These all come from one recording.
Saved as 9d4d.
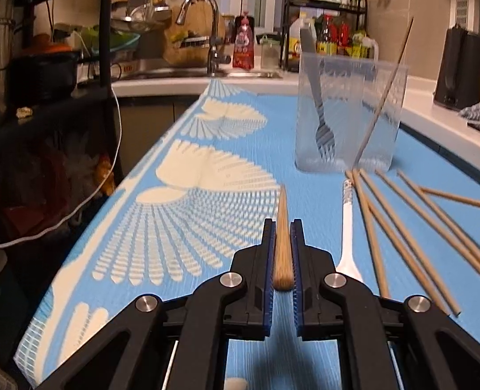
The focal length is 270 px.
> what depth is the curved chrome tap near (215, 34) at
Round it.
about 105 cm
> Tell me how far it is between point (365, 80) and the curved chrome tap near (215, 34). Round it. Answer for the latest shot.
about 98 cm
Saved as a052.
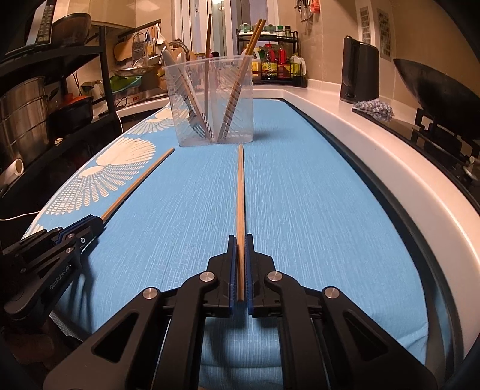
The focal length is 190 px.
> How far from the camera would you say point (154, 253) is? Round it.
about 14 cm
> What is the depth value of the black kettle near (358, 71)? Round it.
about 40 cm
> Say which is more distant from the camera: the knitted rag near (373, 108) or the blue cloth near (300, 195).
the knitted rag
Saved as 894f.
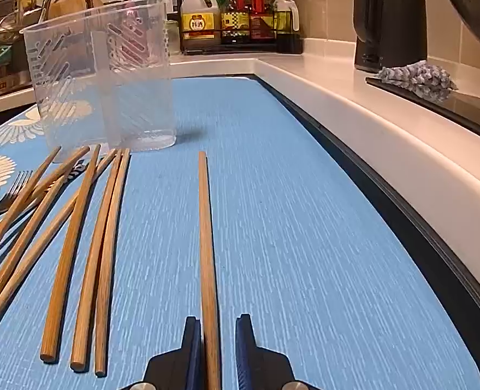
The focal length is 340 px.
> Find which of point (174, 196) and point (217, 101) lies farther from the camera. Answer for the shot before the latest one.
point (217, 101)
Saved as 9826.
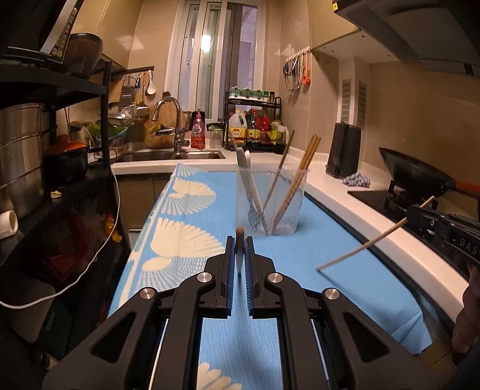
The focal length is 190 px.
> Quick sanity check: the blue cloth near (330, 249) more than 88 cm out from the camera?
no
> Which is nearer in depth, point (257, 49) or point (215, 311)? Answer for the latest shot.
point (215, 311)
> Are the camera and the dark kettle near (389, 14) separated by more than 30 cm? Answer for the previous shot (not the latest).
yes
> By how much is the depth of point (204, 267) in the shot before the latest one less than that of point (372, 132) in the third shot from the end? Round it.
5 cm
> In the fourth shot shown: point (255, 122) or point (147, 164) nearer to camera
point (147, 164)
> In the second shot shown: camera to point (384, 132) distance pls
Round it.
about 23 cm
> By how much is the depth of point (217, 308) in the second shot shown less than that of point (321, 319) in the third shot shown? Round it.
7 cm
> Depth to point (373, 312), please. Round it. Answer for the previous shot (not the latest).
about 14 cm
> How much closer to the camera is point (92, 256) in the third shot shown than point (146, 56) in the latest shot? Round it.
79 cm
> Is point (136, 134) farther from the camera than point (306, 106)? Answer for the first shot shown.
yes
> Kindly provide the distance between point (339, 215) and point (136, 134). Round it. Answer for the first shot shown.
about 76 cm
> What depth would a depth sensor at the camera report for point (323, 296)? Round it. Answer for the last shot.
about 6 cm
